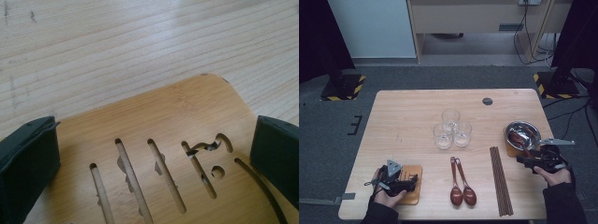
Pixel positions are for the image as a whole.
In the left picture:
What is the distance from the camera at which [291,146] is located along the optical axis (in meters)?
0.070

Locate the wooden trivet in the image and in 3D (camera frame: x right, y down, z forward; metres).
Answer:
(159,155), at (0.005, 0.022, 0.103)

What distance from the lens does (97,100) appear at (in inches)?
4.89

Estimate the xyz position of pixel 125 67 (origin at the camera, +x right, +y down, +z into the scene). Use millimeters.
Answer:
(-17, -30, 139)

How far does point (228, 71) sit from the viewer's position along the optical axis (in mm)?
142

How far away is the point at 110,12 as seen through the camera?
16.7cm

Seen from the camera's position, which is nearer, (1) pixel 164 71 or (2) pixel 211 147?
(2) pixel 211 147

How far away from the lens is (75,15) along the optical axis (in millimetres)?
163

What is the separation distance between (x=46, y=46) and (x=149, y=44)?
7.6cm

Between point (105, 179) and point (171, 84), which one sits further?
point (171, 84)

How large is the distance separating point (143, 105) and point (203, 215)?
0.061 m

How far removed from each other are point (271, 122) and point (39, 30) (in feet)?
0.541

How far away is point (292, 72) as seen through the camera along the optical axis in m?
0.145

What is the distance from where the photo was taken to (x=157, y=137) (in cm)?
10.7

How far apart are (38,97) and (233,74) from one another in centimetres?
12.9

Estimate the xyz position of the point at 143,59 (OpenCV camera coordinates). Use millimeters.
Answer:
(-4, -37, 143)

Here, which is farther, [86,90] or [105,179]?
[86,90]

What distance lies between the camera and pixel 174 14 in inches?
6.71
